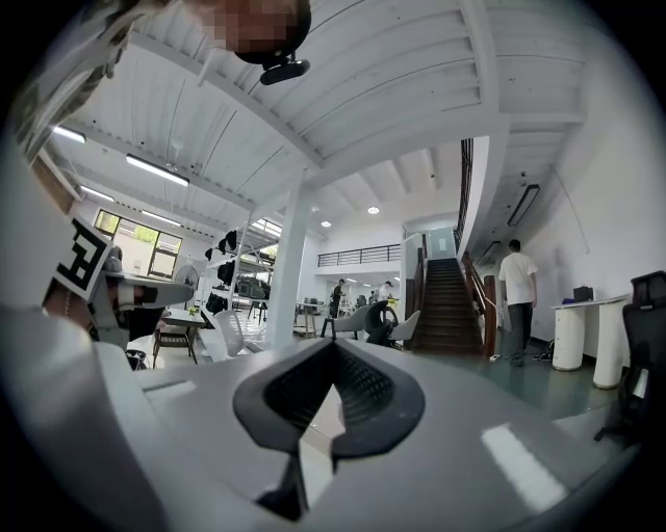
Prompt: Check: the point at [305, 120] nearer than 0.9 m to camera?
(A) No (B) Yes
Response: A

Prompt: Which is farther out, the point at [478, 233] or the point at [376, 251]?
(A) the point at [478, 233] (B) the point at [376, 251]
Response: B

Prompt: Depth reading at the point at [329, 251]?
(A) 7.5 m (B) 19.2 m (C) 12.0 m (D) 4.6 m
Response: A

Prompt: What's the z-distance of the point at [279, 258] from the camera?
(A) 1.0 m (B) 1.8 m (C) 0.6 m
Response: B

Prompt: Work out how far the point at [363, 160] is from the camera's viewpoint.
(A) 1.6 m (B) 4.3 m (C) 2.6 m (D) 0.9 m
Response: A

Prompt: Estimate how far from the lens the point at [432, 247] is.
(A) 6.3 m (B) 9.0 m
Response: A

